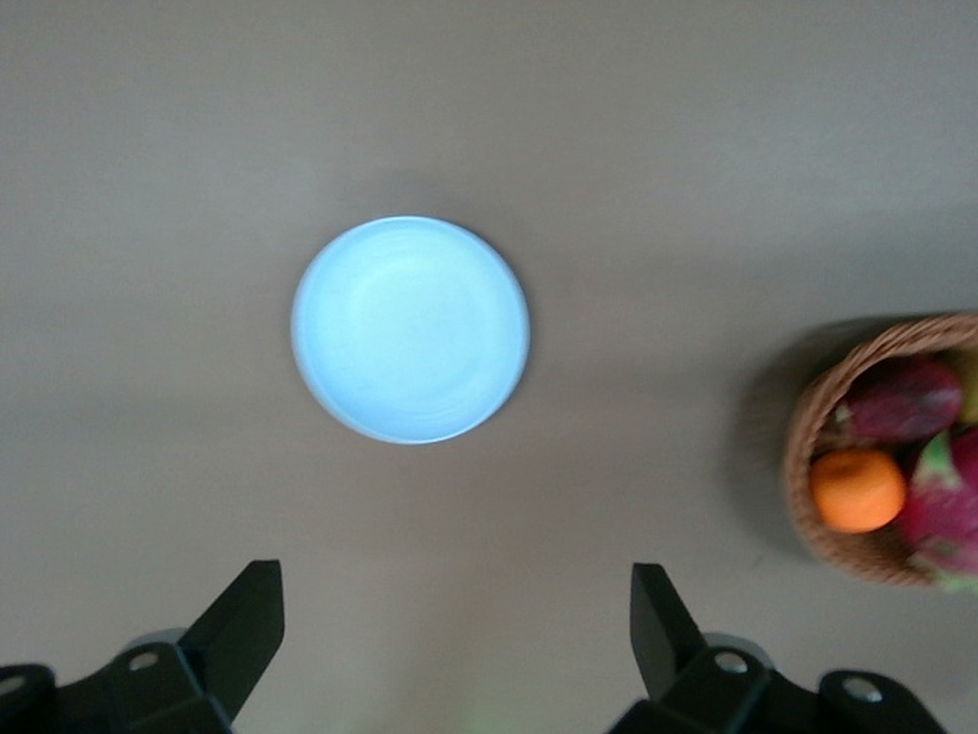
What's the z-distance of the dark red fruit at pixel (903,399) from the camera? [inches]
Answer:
About 18.7 inches.
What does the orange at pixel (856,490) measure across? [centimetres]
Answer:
About 7.7 centimetres.
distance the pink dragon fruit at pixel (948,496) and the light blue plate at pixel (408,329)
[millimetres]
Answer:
About 468 millimetres.
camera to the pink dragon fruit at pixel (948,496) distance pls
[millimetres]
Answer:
About 476 millimetres.
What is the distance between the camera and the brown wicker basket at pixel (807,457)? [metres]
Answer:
About 0.497 metres.
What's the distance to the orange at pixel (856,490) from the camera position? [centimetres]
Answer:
About 49.9 centimetres.
